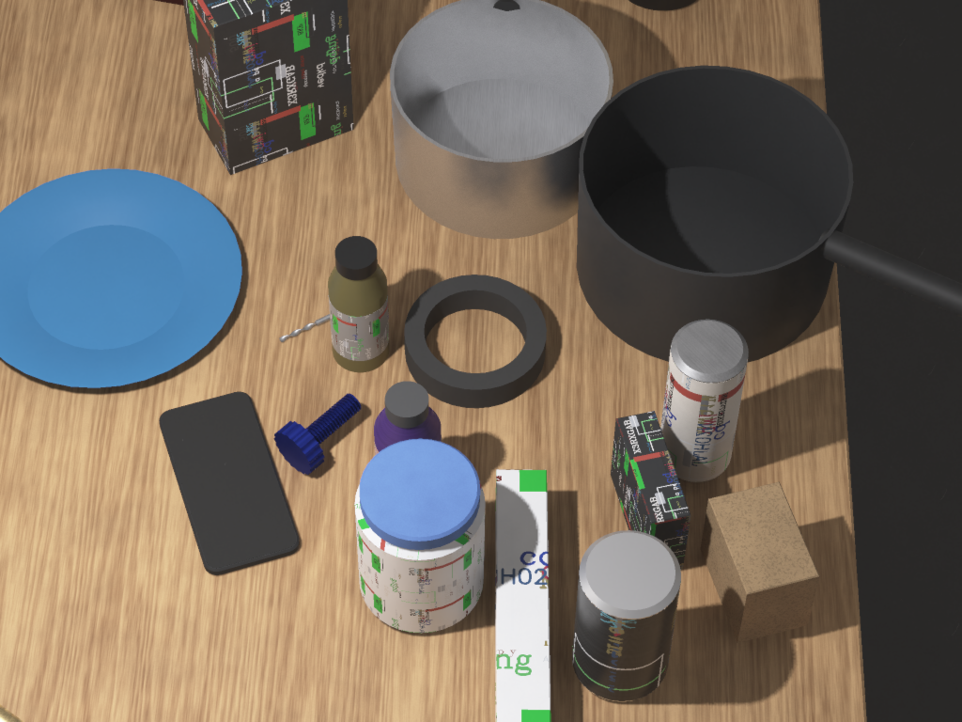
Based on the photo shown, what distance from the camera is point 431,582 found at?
5.339 feet

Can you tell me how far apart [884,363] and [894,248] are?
0.172 m

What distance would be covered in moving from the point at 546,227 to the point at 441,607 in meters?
0.364

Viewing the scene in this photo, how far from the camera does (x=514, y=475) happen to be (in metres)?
1.711

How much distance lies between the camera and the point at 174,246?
1875 mm

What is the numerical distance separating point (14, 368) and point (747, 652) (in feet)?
1.900

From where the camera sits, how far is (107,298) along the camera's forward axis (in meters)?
1.847

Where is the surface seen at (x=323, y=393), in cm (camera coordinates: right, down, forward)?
(-11.6, 2.4, 180.4)

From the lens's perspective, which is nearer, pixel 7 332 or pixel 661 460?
pixel 661 460

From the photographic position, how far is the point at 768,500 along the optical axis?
1673mm

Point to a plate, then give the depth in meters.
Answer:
(113, 277), 1.859 meters

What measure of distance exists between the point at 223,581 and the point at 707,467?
1.155ft

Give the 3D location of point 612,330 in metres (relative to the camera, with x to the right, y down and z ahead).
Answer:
(0.099, -0.023, 1.835)

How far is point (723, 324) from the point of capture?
1678 millimetres

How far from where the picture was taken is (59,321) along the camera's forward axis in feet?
6.019

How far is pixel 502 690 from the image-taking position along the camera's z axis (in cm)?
161.4

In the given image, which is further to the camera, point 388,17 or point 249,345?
point 388,17

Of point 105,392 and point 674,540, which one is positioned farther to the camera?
point 105,392

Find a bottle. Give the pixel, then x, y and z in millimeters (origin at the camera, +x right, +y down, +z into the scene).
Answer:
[358,306], at (-88, -39, 1748)
